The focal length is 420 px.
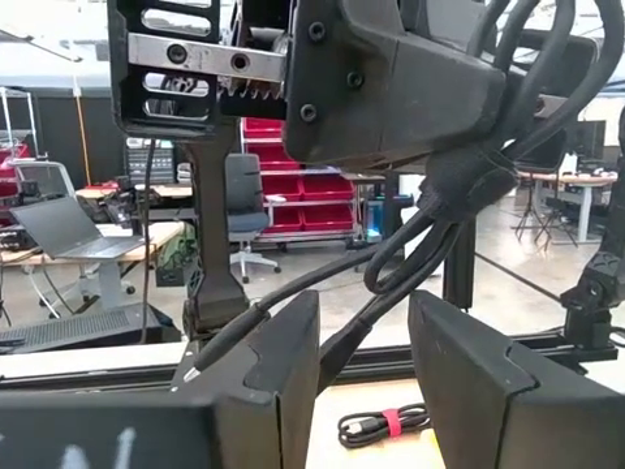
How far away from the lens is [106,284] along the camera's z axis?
7.511 ft

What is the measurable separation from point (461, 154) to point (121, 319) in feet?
4.606

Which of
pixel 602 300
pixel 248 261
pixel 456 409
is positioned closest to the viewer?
pixel 456 409

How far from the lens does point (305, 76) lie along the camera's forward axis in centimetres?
13.2

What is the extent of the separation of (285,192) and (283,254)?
27.10 inches

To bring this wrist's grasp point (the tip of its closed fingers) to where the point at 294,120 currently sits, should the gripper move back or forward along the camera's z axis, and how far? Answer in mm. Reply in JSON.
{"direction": "forward", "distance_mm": 27}

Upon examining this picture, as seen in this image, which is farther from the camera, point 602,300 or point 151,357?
point 151,357

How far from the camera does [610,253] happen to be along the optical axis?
2.072 feet

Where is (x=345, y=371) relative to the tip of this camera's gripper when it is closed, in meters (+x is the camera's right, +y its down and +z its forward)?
(0.036, 0.189, 0.529)

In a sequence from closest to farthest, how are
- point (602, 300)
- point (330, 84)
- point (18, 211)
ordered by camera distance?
point (330, 84) → point (602, 300) → point (18, 211)

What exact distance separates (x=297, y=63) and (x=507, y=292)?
141.40 inches

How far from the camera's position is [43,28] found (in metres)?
4.561

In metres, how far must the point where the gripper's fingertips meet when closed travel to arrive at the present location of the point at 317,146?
0.059

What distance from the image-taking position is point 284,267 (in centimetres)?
416.1

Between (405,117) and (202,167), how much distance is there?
457mm

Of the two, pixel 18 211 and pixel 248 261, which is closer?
pixel 18 211

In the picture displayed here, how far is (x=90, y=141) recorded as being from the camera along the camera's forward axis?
4.656m

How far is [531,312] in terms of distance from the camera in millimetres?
2919

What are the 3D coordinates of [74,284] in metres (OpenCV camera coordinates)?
(-1.785, 0.378, 3.219)

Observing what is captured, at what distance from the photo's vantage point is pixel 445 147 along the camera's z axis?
0.101 metres

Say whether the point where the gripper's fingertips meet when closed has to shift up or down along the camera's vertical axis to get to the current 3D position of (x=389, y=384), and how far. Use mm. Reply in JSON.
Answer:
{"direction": "down", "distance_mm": 207}

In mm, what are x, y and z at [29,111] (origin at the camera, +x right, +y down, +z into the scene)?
(-2945, -1280, 4477)

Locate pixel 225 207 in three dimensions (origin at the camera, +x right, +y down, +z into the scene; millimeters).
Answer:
(-113, -35, 559)

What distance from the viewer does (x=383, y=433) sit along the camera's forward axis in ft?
1.658

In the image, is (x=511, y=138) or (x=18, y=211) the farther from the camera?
(x=18, y=211)

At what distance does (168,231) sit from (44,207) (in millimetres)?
581

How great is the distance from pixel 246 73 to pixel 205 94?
0.057ft
